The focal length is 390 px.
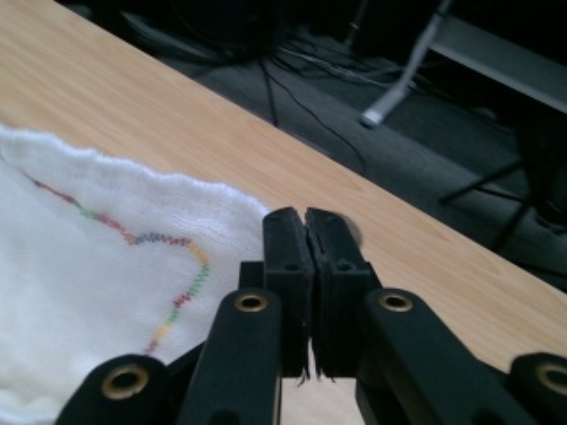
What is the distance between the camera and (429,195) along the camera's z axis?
1.438m

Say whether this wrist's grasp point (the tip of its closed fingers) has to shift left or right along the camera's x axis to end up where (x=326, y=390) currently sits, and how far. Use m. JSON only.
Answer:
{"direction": "right", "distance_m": 0.023}

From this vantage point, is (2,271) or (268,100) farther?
(268,100)

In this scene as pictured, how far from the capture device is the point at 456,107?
1.918 meters

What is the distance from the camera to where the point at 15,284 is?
228mm

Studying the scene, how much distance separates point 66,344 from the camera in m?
0.218

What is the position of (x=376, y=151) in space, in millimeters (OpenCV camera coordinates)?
(365, -241, 1534)

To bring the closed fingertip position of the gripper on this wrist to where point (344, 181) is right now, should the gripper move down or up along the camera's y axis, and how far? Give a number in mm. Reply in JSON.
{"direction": "up", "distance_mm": 39}

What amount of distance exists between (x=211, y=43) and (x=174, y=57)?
0.167 m

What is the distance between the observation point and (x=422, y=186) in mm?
1457

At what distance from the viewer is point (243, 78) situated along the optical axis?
163.3cm

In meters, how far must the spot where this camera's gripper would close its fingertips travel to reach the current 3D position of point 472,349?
0.243

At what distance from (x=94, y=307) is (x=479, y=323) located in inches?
11.09

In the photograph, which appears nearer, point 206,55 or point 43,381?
point 43,381

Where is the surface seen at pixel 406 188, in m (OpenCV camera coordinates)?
(0.450, -0.088, 1.431)

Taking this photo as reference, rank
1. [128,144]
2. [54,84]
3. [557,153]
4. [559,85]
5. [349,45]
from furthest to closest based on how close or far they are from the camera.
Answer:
1. [349,45]
2. [559,85]
3. [557,153]
4. [54,84]
5. [128,144]

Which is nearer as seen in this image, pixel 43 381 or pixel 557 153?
pixel 43 381

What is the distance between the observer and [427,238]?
354mm

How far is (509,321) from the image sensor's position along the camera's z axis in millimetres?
316

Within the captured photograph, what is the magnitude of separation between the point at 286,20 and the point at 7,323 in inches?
70.40

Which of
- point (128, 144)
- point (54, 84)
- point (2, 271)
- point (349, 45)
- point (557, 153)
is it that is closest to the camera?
point (2, 271)

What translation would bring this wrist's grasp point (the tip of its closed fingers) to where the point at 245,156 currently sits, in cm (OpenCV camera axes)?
(-4.1, -6.2, 25.3)

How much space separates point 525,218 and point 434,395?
1640 mm

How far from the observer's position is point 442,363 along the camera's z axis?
2.21 inches

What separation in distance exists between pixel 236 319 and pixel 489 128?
208.9 centimetres

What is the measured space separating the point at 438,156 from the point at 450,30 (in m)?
0.520

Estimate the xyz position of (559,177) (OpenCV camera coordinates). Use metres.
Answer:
(0.623, -0.078, 0.891)
